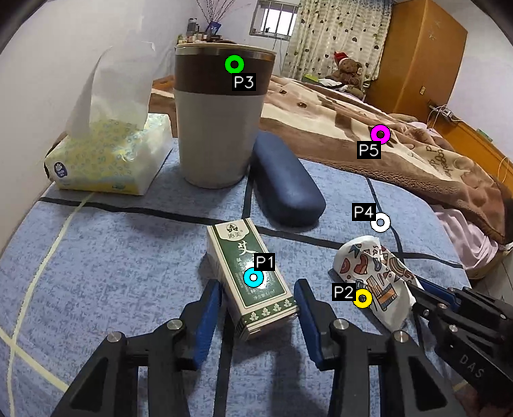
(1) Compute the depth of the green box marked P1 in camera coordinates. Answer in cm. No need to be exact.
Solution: 10 cm.
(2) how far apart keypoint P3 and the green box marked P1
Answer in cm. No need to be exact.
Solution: 14 cm.
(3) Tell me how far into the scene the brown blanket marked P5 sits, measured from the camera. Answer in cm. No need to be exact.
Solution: 65 cm.
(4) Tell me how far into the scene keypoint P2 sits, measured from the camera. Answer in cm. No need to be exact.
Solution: 13 cm.
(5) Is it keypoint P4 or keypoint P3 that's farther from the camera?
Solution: Keypoint P4.
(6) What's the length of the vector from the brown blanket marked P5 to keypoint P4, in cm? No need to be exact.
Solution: 63 cm.
